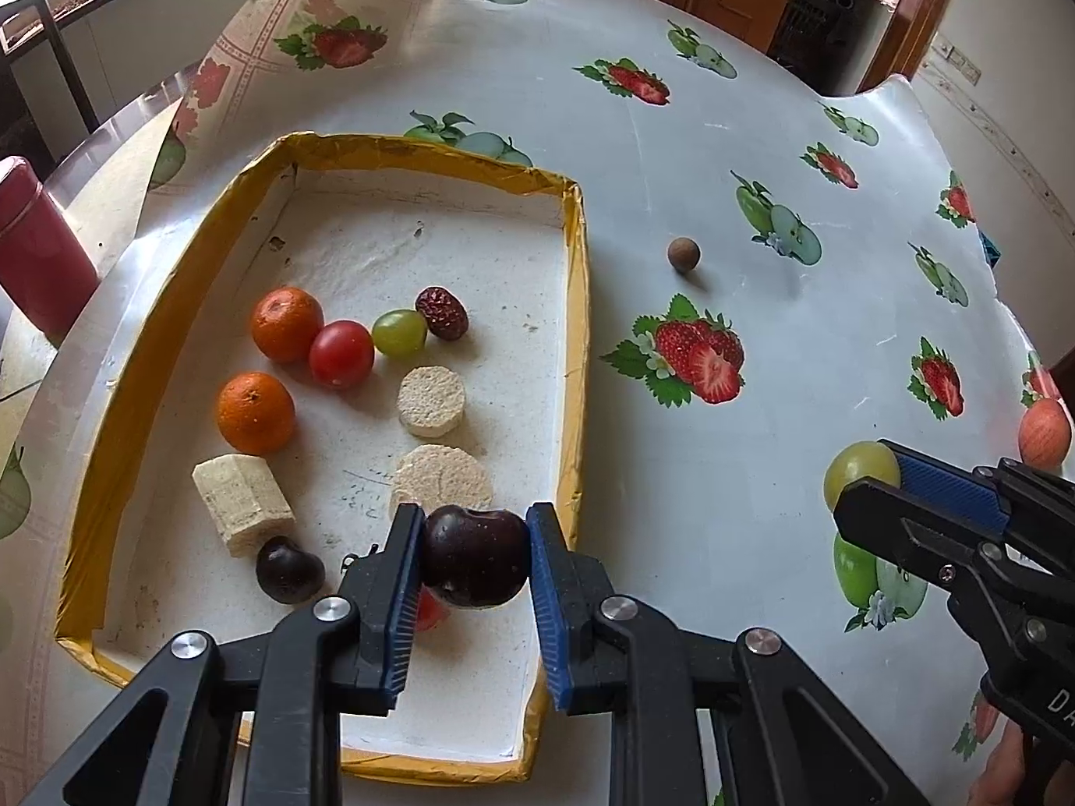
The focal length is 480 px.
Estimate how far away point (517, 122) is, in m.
0.308
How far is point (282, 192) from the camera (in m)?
0.267
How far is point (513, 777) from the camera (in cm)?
12.2
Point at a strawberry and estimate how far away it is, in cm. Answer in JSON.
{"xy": [638, 82], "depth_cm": 34.5}
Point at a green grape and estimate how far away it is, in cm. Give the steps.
Pixel: (400, 331)
Edges: (371, 333), (426, 333)
Apparent span = 426 − 371 = 55 px
Real span ≈ 2.6 cm
Distance = focal length × real span / apparent span = 480 × 2.6 / 55 = 22.7 cm
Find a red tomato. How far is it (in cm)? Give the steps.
Pixel: (343, 352)
Edges: (331, 387), (353, 321)
Apparent span = √((353 − 331)² + (387 − 321)²) = 70 px
Real span ≈ 3.2 cm
Distance = focal length × real span / apparent span = 480 × 3.2 / 70 = 21.9 cm
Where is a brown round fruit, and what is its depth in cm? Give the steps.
Pixel: (439, 306)
Edges: (426, 287), (459, 338)
Apparent span = √((459 − 426)² + (338 − 287)²) = 61 px
Real span ≈ 3.0 cm
Distance = focal length × real span / apparent span = 480 × 3.0 / 61 = 23.6 cm
